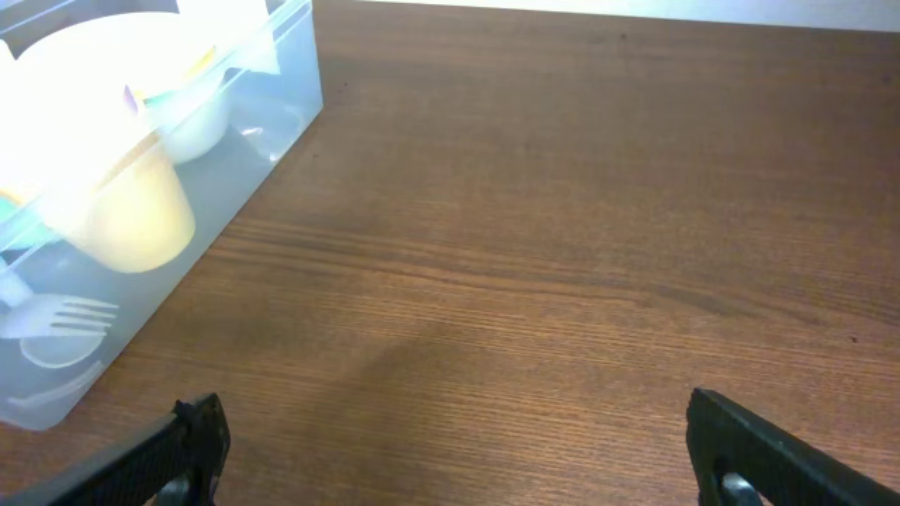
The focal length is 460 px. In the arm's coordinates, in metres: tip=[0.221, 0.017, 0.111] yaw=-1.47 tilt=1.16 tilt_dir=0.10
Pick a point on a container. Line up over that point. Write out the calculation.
Container: at (151, 124)
Going straight down, the gripper lands: below the image
Gap right in the image ≈ -0.141 m
Gap up in the image ≈ 0.152 m
Image right, in the arm's axes = (cos(yaw), sin(yaw)) = (cos(-1.47), sin(-1.47)) = (0.101, -0.995)
Image up, in the arm's axes = (-sin(yaw), cos(yaw)) = (0.995, 0.101)
Move = gap right · image right + gap up · image up = -0.141 · (0.101, -0.995) + 0.152 · (0.995, 0.101) = (0.137, 0.156) m
Goal = tip + move = (0.221, 0.017) + (0.137, 0.156) = (0.358, 0.173) m
Length of the move = √(0.137² + 0.156²) = 0.208 m
Already lined up (within 0.02 m)? 0.208 ≥ 0.02, so no
